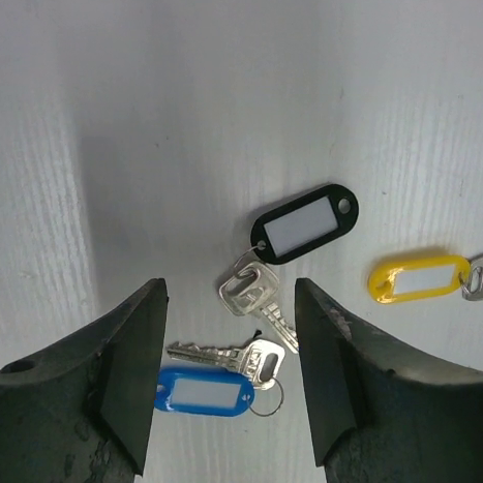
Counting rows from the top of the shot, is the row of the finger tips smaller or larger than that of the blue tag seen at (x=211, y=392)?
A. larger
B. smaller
B
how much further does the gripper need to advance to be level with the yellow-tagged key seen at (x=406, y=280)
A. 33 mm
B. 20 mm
B
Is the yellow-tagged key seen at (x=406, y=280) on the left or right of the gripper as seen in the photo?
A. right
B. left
A
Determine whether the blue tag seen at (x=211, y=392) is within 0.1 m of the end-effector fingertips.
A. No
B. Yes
B
